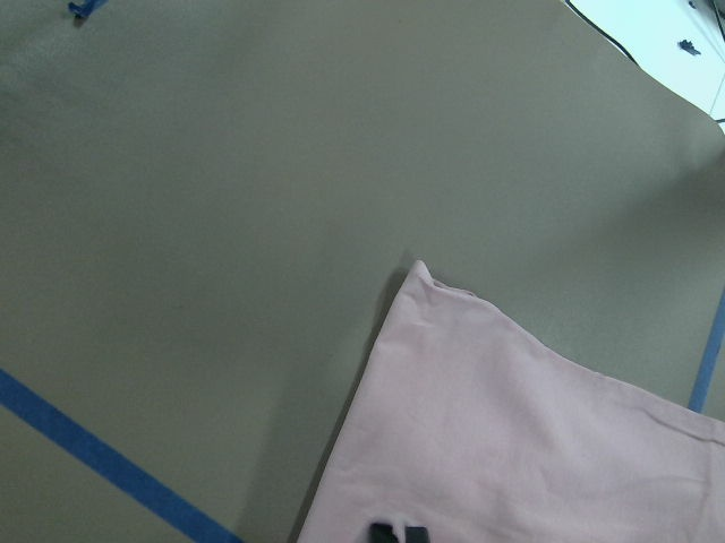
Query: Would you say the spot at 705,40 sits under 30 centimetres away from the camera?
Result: no
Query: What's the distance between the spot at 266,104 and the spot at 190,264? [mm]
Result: They're about 98 millimetres apart.
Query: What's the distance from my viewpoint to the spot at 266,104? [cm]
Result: The camera is 28.0 centimetres from the spot at 266,104.
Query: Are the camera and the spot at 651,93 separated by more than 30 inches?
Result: no
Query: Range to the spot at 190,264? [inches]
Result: Approximately 9.5 inches.
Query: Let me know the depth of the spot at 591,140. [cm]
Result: Close to 34.9 centimetres.
